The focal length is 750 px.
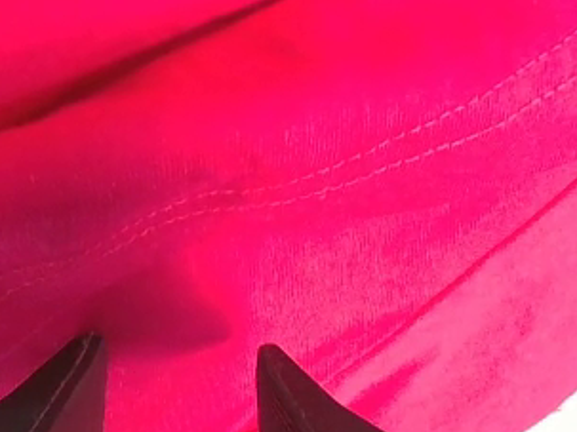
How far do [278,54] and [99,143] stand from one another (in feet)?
0.095

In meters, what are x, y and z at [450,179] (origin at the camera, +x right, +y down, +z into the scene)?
(0.025, -0.005, 0.122)

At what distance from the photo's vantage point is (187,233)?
114 mm

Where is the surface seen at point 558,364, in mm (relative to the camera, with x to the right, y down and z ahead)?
(70, 39, 204)

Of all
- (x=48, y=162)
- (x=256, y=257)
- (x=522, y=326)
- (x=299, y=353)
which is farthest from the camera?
(x=522, y=326)

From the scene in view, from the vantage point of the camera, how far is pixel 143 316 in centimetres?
13.4

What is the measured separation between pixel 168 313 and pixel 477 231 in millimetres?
68

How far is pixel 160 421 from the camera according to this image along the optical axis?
0.151 meters

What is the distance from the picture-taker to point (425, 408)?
188 millimetres

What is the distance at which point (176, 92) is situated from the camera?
105mm

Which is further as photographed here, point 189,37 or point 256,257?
point 256,257

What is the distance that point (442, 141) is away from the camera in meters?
0.114

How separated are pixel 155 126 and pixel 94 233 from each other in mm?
17

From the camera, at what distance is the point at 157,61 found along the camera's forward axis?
0.111 meters

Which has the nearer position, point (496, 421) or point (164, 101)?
point (164, 101)

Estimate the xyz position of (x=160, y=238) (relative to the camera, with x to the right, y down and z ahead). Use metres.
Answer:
(-0.019, 0.003, 0.112)

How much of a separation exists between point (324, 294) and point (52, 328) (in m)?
0.055

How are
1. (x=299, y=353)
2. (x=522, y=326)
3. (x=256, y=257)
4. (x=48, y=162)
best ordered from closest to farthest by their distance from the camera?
1. (x=48, y=162)
2. (x=256, y=257)
3. (x=299, y=353)
4. (x=522, y=326)

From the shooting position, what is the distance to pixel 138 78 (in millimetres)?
109

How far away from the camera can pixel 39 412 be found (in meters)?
0.097

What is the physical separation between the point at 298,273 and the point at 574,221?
0.070 meters

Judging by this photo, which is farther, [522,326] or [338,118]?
[522,326]

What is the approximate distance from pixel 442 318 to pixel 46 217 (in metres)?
0.104
